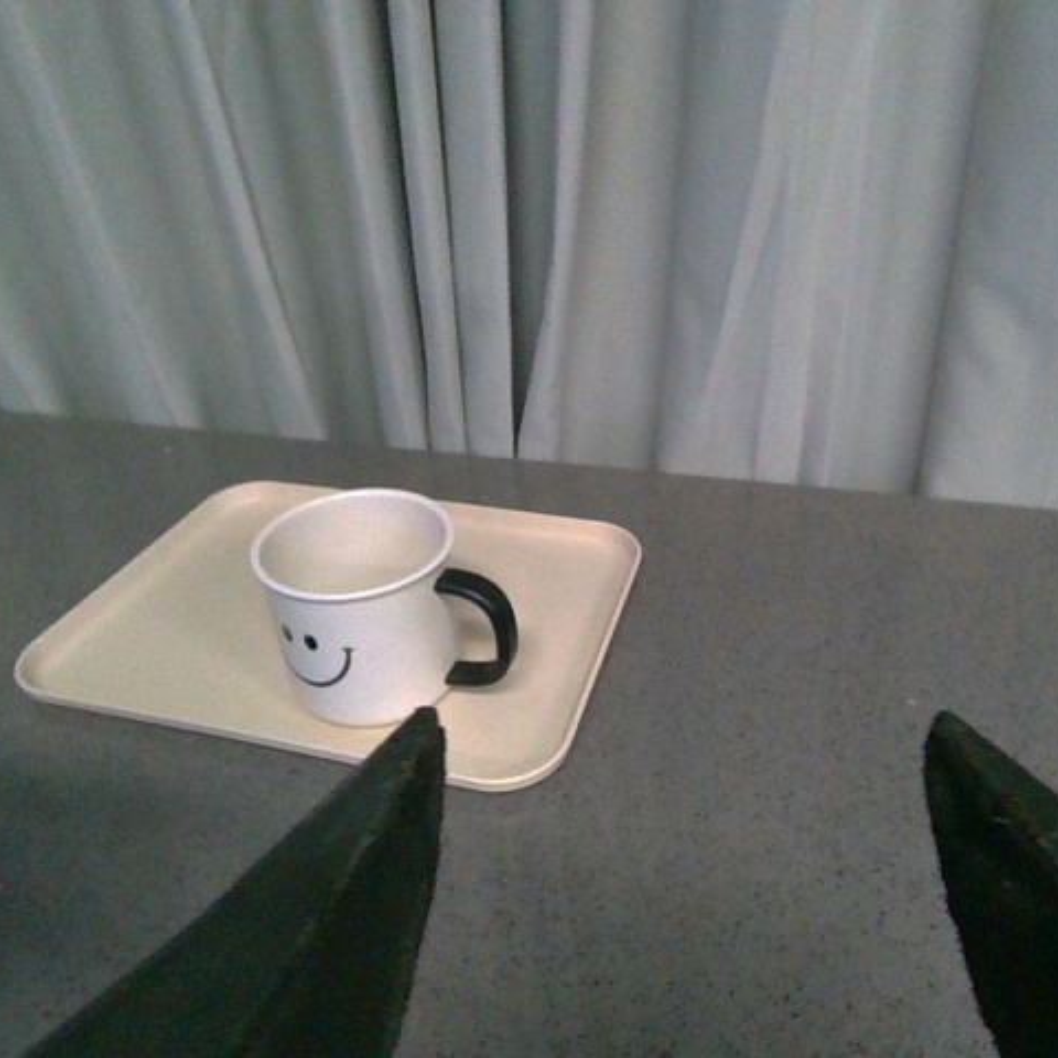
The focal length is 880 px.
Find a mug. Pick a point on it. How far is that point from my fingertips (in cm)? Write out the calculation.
Where the fingertips would meet: pixel (682, 737), depth ≈ 10.0 cm
Mug: pixel (355, 574), depth ≈ 46.6 cm
Ahead = object depth − fingertip depth = 46.6 − 10.0 = 36.6 cm
Right of the fingertips ≈ -14.5 cm
Down from the fingertips ≈ -0.4 cm
Straight-line distance = √(ahead² + right² + down²) = √(36.6² + (-14.5)² + (-0.4)²) = 39.4 cm
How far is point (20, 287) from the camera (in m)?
0.721
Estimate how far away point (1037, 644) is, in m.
0.492
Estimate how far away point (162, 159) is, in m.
0.627
